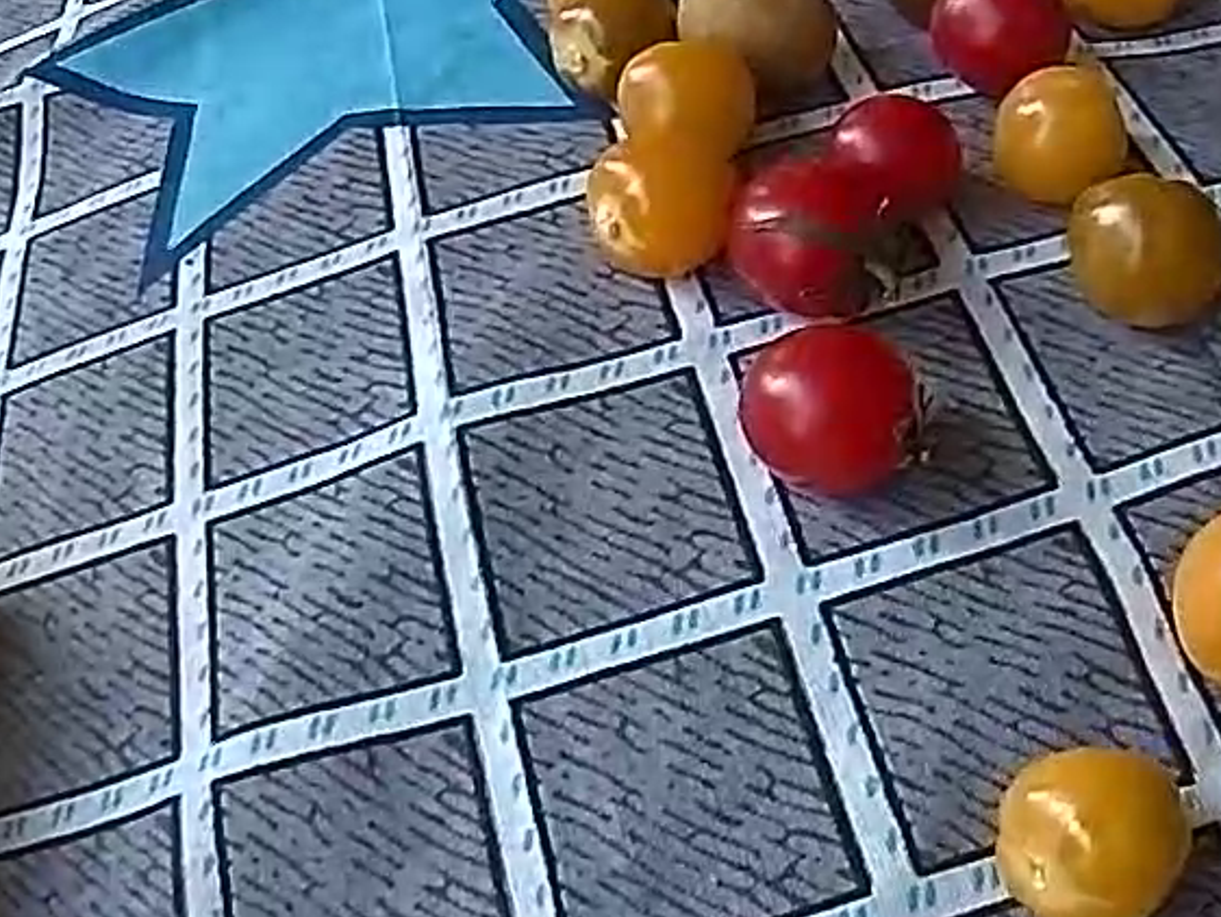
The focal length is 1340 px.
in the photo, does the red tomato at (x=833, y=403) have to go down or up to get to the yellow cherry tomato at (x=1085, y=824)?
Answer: Down.
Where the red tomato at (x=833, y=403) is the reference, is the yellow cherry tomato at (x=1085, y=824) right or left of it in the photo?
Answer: Right.
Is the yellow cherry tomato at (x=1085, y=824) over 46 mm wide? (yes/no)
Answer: No.
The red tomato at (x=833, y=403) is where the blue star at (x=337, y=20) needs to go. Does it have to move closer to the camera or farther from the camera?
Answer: Closer.
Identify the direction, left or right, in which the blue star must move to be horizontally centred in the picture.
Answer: Right.
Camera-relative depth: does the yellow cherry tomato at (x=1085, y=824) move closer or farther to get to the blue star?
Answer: Farther.
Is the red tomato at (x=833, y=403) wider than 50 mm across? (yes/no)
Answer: No.
